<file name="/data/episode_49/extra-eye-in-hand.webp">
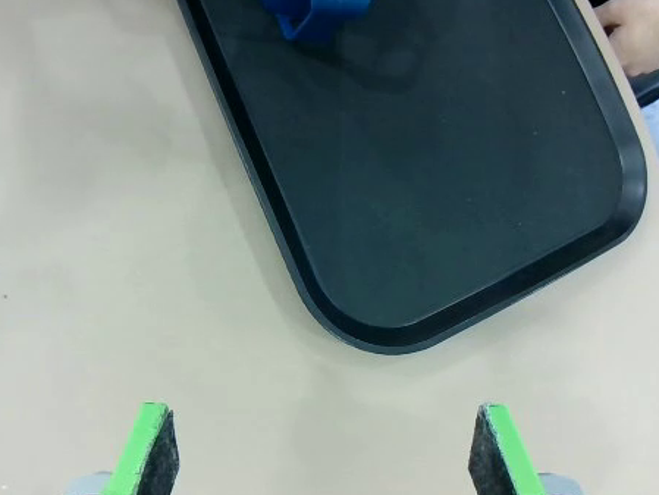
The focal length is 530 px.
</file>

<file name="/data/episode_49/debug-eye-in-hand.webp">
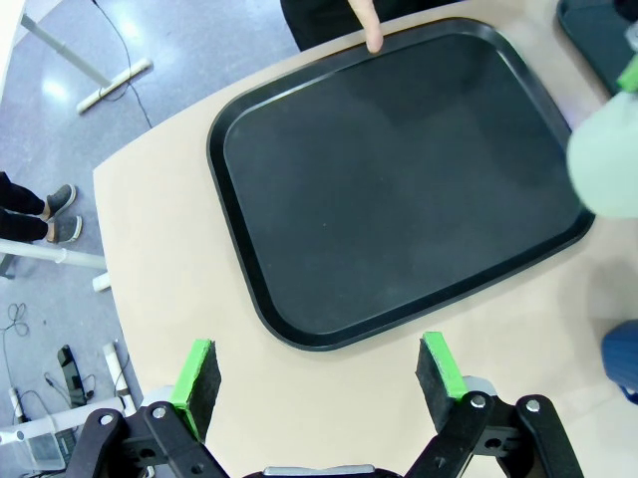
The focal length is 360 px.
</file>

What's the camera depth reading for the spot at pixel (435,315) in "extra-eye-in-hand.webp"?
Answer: 0.301m, roughly.
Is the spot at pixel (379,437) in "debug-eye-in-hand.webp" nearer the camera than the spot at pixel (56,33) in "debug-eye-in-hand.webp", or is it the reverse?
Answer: Should be the spot at pixel (379,437) in "debug-eye-in-hand.webp".
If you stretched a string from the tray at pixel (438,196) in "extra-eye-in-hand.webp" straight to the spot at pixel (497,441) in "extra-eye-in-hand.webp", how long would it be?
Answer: The distance is about 0.215m.
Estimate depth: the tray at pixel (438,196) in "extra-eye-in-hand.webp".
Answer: It's 0.308m away.
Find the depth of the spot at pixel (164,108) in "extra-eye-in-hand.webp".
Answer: It's 0.283m away.
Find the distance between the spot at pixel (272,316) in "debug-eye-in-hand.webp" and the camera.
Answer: About 0.310m from the camera.
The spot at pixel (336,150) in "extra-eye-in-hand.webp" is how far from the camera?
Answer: About 0.298m from the camera.
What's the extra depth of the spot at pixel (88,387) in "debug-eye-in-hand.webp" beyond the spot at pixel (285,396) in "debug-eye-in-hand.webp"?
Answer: Just about 1.009m.
